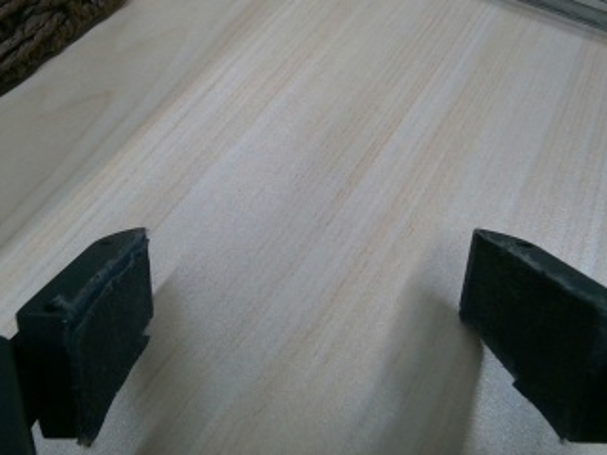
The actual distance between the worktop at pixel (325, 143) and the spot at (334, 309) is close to 2.1 inches.
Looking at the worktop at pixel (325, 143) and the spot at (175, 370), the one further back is the worktop at pixel (325, 143).
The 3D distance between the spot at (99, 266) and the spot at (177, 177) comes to 2.2 inches.
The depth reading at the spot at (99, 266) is 2.7 inches.
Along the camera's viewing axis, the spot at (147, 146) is 4.9 inches out.
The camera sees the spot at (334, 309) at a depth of 4.1 inches.
